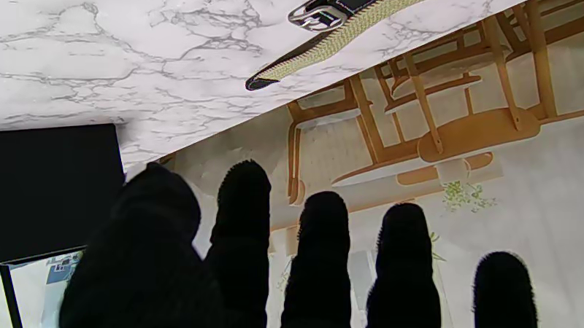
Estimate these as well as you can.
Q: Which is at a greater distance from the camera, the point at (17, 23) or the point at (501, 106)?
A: point at (501, 106)
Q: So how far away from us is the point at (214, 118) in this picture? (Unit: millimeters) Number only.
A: 591
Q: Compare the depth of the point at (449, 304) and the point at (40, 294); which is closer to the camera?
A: point at (449, 304)
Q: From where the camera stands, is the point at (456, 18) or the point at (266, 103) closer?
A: point at (456, 18)
